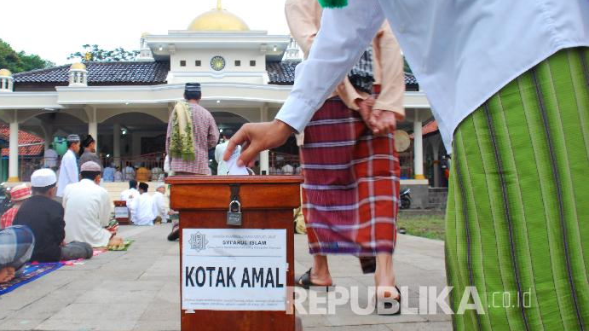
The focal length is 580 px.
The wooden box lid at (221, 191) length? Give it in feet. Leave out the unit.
1.1
